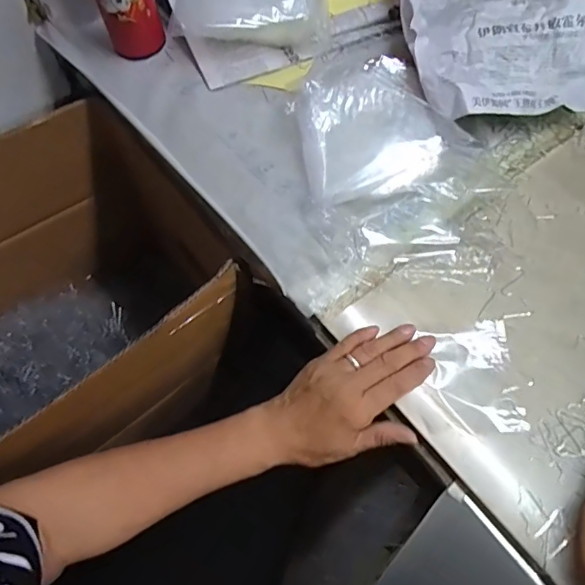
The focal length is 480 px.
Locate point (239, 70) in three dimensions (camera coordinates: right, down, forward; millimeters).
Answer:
(-64, -269, 584)

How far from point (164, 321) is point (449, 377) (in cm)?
26.6

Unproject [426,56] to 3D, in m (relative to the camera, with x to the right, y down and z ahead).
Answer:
(0.141, -0.249, 0.508)

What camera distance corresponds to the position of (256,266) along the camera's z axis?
476 mm

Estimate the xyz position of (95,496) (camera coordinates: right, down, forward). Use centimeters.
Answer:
(-15.3, 15.8, 37.4)

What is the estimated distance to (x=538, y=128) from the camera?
21.49 inches

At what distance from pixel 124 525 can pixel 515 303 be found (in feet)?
1.268

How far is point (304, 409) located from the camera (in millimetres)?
401

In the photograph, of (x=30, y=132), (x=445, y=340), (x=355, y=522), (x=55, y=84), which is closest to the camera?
(x=445, y=340)

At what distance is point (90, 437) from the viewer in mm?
483

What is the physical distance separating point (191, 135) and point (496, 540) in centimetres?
48.7

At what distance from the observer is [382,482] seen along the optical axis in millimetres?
1008

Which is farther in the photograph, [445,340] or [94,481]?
[445,340]

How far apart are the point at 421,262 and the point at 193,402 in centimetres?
38.2

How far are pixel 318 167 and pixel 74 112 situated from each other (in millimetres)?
345

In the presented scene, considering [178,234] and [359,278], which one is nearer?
[359,278]

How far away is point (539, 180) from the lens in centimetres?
51.1

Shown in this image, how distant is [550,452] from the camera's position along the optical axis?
38.4cm

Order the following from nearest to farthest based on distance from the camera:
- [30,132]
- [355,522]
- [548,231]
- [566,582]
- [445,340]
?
[566,582] → [445,340] → [548,231] → [30,132] → [355,522]

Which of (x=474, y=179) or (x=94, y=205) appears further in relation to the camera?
(x=94, y=205)

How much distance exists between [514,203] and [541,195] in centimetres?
3.3

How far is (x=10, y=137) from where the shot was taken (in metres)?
0.578

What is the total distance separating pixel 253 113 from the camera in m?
0.550
